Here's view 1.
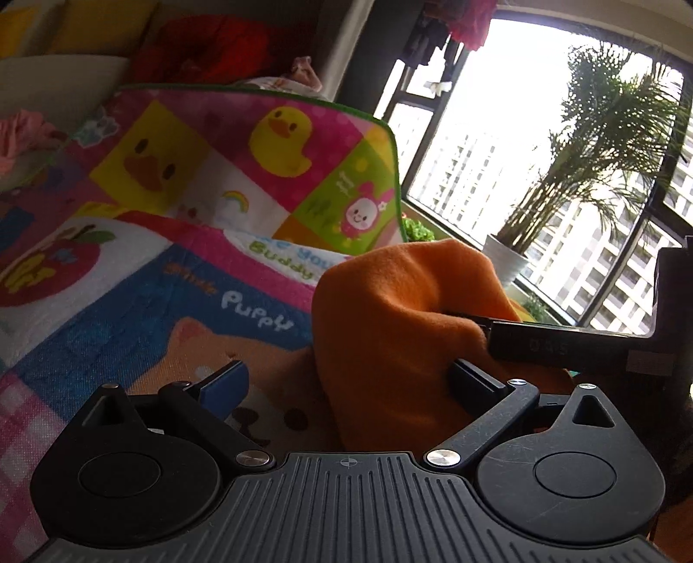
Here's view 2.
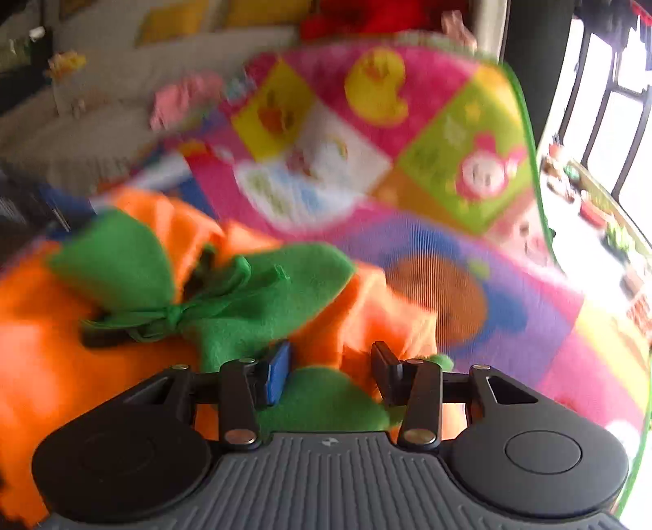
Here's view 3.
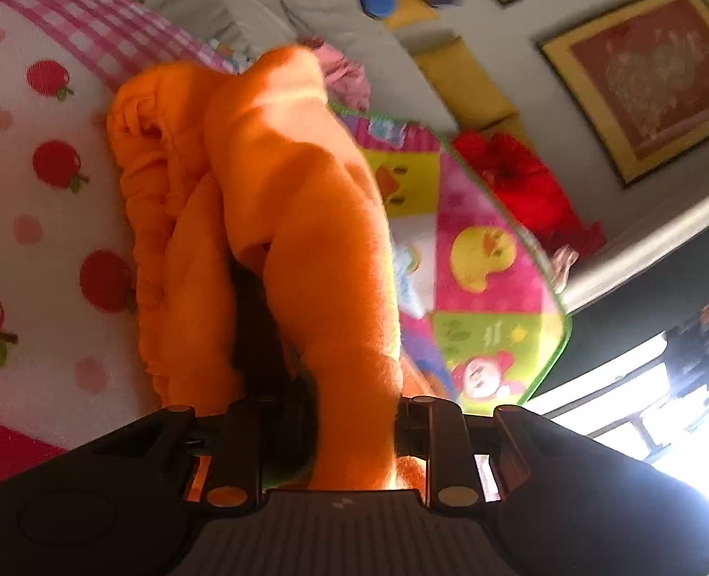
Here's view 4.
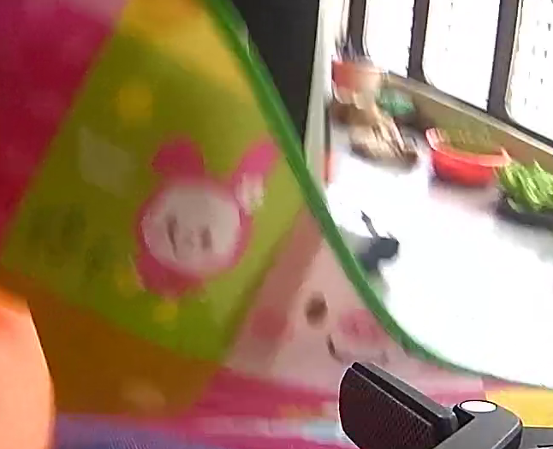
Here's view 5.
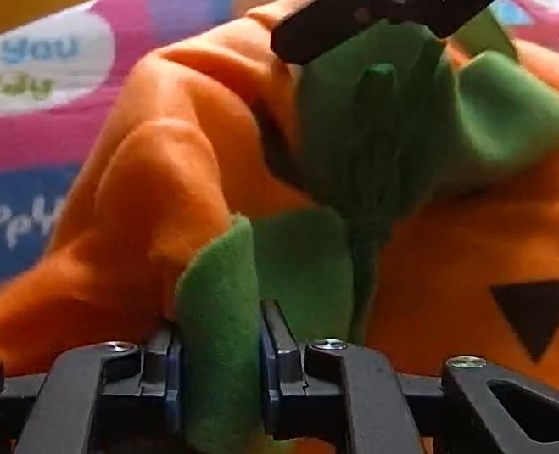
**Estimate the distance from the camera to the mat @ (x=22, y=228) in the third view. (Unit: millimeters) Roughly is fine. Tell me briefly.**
The depth is 106 millimeters.

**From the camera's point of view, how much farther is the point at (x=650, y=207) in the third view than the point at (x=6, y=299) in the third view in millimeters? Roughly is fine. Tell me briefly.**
It's 1102 millimeters deeper.

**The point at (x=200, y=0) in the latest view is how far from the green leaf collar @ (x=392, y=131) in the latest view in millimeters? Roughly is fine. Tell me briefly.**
Roughly 213 millimeters.

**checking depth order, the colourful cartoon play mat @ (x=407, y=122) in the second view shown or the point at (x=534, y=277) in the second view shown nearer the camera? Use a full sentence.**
The point at (x=534, y=277) in the second view shown is the nearer one.

